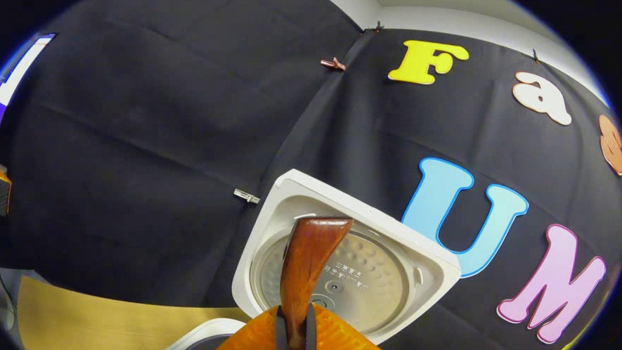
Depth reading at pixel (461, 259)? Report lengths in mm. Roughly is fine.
Approximately 441 millimetres
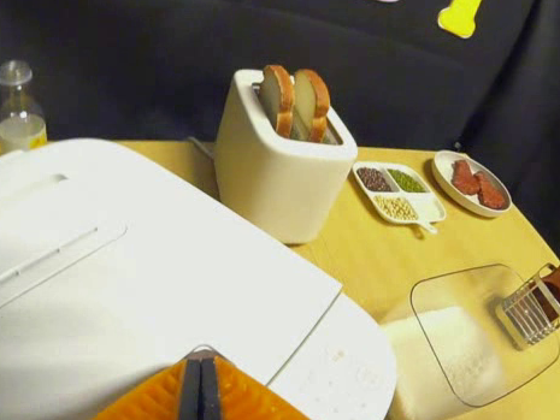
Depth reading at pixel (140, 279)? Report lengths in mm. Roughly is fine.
Approximately 174 millimetres
